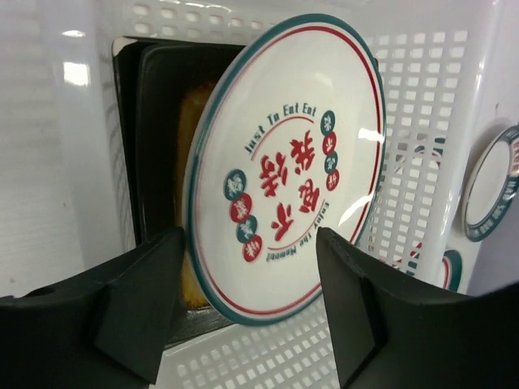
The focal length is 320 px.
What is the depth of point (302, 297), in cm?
25.2
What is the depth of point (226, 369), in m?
0.27
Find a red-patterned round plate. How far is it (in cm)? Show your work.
Pixel: (316, 135)
Endpoints: (234, 320), (332, 17)
Span in the image = sqrt((332 - 234)**2 + (320 - 17)**2) = 318 px
Actual span ~ 19.7 cm
Depth = focal length * actual span / span in the image = 320 * 19.7 / 318 = 19.8 cm
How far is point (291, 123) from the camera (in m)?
0.20
